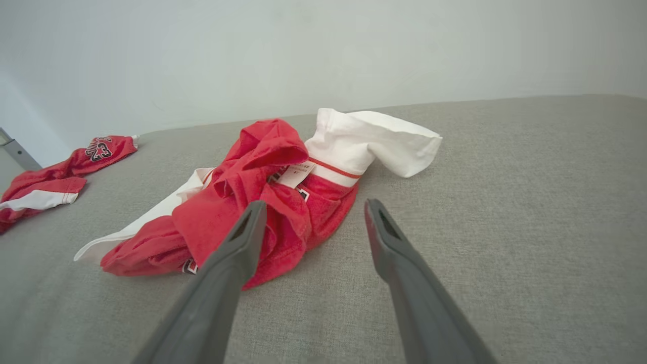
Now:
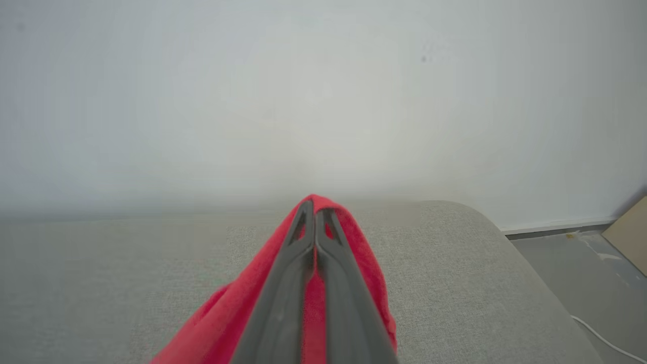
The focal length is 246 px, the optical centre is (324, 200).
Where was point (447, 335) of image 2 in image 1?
[594, 150]
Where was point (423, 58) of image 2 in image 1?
out of view
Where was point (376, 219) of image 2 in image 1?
[507, 100]
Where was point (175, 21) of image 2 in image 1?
out of view
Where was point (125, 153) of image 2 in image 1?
[287, 81]
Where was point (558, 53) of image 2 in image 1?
out of view
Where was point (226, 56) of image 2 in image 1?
out of view
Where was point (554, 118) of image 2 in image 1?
out of view
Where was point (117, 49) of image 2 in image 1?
out of view
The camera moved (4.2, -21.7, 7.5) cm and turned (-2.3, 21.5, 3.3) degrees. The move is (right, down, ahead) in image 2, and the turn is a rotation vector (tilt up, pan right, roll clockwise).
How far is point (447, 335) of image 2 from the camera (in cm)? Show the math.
In image 1: (594, 150)
Lens distortion: too large to triangulate
Depth by eye ~ 25.1 cm
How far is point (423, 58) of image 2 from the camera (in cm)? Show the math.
In image 1: out of view, so can't triangulate
Depth by eye ~ 38.7 cm
